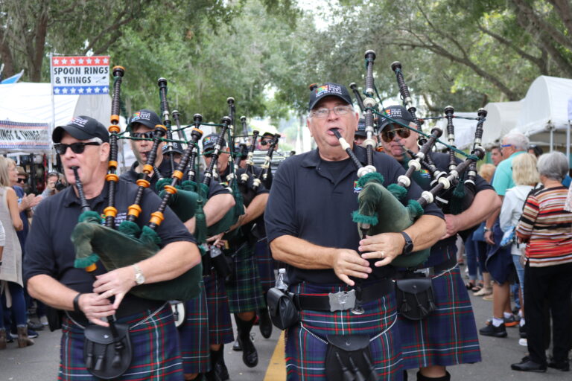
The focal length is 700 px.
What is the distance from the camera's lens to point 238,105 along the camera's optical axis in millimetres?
34750

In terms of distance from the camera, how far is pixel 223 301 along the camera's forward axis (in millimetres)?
5062

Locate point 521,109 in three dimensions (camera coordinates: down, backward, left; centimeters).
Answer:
(-132, -1128, -381)

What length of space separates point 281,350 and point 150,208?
12.4ft

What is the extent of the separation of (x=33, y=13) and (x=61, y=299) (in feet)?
40.4

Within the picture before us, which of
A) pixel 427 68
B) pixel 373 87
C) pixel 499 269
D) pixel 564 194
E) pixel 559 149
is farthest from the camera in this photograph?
pixel 427 68

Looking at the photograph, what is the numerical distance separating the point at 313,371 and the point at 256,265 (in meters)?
3.19

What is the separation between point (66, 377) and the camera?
2771 millimetres

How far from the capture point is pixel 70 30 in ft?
51.0

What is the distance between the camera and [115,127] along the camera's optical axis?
3072mm

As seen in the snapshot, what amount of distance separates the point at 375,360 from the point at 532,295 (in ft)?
9.23

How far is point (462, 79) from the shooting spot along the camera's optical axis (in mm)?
23922

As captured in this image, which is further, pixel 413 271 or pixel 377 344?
pixel 413 271

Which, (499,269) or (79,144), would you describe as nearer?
(79,144)

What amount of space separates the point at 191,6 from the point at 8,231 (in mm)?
10042

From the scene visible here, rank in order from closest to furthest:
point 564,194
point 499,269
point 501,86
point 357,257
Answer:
point 357,257
point 564,194
point 499,269
point 501,86

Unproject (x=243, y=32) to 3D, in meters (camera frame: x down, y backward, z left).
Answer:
(-7.22, -31.86, 1.92)

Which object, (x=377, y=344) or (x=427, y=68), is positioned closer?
(x=377, y=344)

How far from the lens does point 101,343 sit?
8.71ft

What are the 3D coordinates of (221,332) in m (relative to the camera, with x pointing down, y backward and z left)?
(1.01, -4.98, 0.46)

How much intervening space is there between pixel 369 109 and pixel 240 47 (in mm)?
28808

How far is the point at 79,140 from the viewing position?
282cm

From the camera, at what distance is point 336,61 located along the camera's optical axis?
2022cm
